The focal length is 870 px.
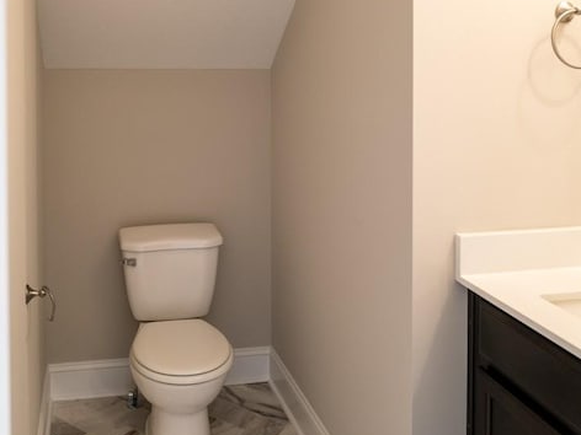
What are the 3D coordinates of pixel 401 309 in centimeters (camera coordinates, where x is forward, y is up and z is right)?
(210, -22, 27)

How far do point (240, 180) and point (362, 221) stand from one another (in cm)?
131

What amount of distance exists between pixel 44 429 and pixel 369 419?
4.39 ft

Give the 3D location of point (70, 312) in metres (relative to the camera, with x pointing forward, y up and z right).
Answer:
(3.56, -0.39, -0.89)

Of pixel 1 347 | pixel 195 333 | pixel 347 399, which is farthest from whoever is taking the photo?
pixel 195 333

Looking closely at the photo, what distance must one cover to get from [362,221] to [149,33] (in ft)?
4.41

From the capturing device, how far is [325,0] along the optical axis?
2.70 meters

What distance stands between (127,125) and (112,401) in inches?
44.4

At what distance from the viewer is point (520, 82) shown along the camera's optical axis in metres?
2.06

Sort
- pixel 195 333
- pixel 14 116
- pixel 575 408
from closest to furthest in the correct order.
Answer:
pixel 575 408, pixel 14 116, pixel 195 333

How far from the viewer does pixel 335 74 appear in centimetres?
261

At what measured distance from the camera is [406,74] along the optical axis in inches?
79.7

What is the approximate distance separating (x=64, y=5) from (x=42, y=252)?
0.90 m

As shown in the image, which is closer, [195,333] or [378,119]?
[378,119]

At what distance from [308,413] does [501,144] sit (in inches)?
54.4

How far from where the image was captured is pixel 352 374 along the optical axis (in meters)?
2.51

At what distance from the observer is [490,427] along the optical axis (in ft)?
6.46

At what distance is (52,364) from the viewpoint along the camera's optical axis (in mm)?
3576

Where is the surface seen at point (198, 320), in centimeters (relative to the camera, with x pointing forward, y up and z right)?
(328, -39, -34)

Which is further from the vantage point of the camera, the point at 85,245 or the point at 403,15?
the point at 85,245

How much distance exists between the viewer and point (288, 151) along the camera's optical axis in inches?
129

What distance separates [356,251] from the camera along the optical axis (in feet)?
8.02
